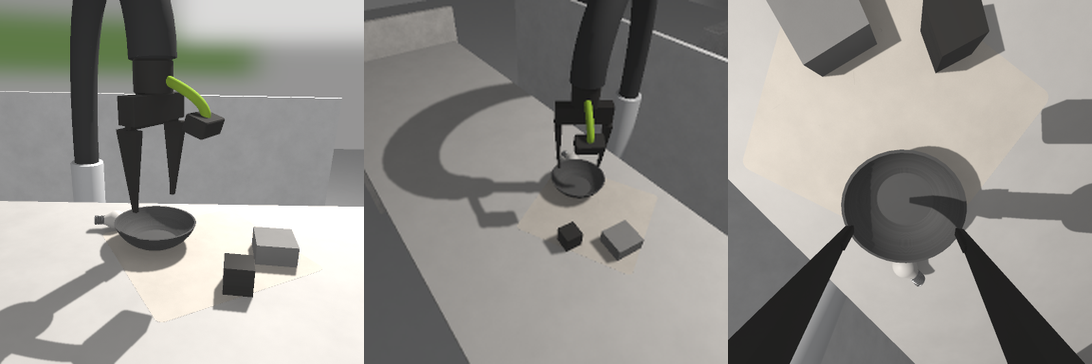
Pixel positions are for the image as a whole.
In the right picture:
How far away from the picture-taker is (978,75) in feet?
0.53

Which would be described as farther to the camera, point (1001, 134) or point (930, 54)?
point (1001, 134)

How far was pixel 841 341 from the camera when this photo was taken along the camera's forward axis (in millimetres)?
538

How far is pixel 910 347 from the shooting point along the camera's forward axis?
291 millimetres

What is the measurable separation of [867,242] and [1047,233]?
0.24 meters

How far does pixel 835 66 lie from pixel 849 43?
0.03 m

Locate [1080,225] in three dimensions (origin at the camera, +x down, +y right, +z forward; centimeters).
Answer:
(5.7, 22.6, 21.2)

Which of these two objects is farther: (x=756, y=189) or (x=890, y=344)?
(x=890, y=344)

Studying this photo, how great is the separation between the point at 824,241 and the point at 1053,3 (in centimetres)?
35.7

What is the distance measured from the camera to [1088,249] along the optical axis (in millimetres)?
224

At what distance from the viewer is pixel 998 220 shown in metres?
0.21

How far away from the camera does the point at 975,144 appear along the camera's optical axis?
0.598 ft

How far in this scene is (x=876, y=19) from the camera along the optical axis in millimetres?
149

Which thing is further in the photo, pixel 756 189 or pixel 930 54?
pixel 756 189

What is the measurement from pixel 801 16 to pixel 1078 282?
454 millimetres

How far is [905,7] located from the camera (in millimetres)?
146

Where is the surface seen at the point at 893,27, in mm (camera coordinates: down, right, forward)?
(-145, -16, 151)
